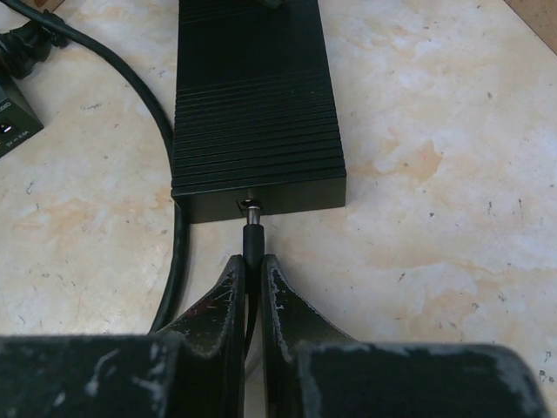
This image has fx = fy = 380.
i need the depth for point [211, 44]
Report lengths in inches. Approx. 7 inches.
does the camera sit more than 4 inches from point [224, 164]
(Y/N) Y.
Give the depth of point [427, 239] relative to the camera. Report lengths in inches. Approx. 6 inches.
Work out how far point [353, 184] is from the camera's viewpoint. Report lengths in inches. Approx. 6 inches.
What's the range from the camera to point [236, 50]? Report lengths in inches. Approx. 6 inches.
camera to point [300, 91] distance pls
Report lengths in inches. Approx. 6 inches.
